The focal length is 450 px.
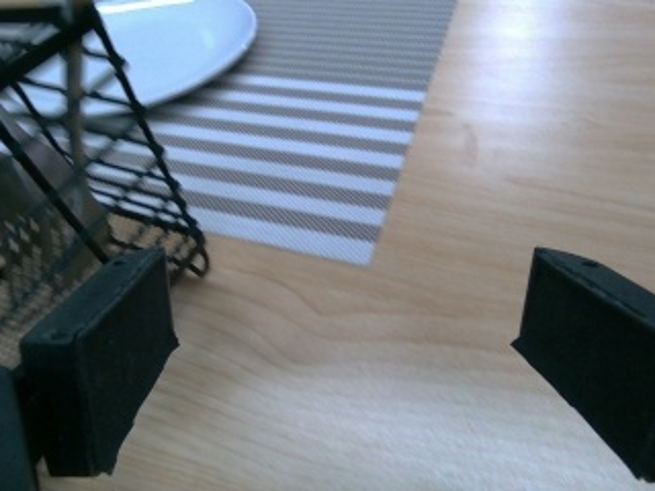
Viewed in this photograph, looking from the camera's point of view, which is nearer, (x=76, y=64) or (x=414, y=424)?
(x=76, y=64)

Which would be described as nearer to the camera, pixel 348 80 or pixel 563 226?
pixel 563 226

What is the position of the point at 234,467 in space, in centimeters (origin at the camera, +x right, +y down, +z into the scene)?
(-3.4, 8.2, 16.1)

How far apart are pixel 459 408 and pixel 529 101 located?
0.208 meters

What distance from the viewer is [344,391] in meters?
0.177

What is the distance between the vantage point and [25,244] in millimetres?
164

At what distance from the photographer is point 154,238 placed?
23.5 centimetres

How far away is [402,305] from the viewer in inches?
7.87

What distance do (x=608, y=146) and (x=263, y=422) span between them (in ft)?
0.776

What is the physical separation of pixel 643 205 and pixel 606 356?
19.0cm

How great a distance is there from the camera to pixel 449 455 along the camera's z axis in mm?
160

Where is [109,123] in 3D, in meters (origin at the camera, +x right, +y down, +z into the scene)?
(-0.156, -0.087, 0.309)

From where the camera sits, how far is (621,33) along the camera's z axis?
331 mm

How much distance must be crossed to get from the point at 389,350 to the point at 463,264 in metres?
0.057

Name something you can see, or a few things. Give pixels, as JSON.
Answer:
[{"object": "basket", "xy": [27, 154]}]

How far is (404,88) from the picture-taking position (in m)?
0.307

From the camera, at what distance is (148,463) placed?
0.164 metres

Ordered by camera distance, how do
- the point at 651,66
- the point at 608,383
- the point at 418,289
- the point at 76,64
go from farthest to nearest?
the point at 651,66, the point at 418,289, the point at 76,64, the point at 608,383
